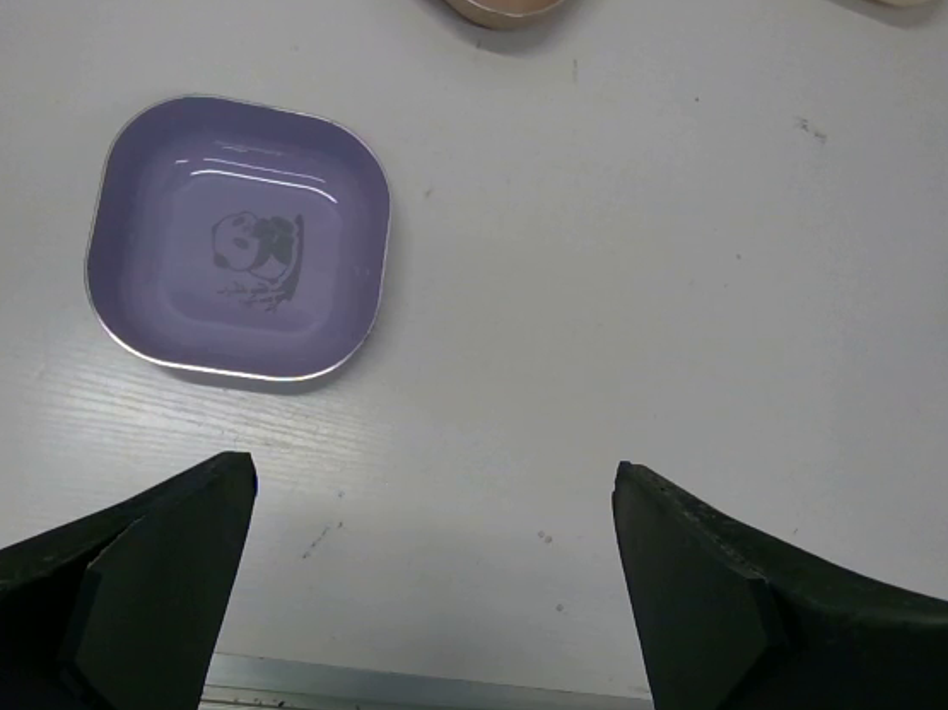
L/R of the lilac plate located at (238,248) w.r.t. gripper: left
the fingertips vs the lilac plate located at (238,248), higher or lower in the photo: lower
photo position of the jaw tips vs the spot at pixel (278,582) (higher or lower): higher
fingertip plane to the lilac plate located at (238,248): 0.212 m
